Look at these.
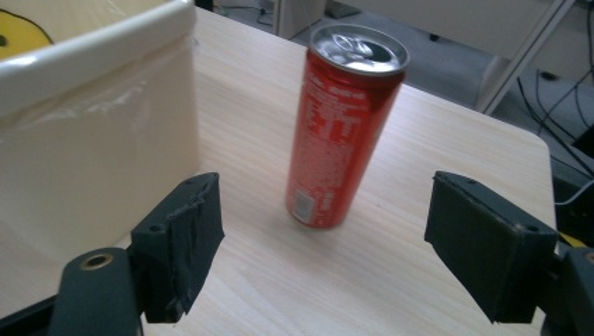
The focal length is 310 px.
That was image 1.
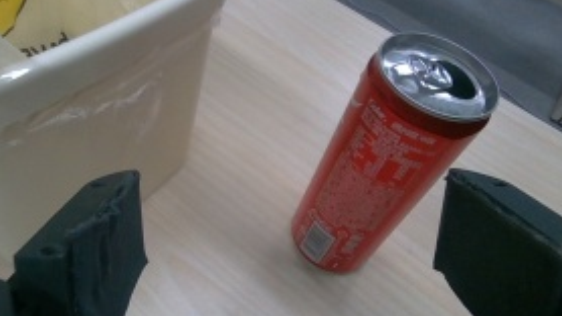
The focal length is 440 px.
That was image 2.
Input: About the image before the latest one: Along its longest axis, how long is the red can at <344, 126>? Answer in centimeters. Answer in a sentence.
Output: In the real world, the longest dimension of the red can at <344, 126> is about 14.9 centimetres.
